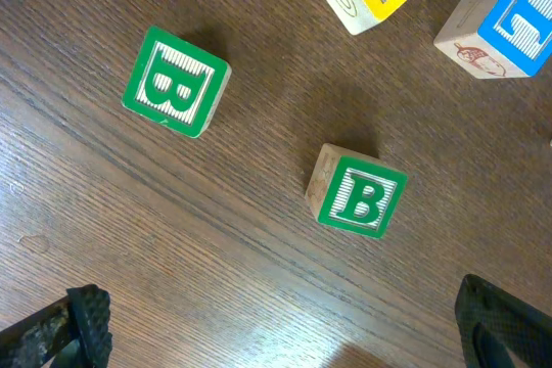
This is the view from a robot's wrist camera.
**What planar nudge makes the fingers point straight at the block at (180, 76)? No need to be exact.**
The move is 3 cm left and 5 cm up.

**What movement along the gripper's own three axes takes its tips to the wooden cube at (361, 14)? No need to be exact.**
Travel 3 cm right, 8 cm up and 7 cm forward.

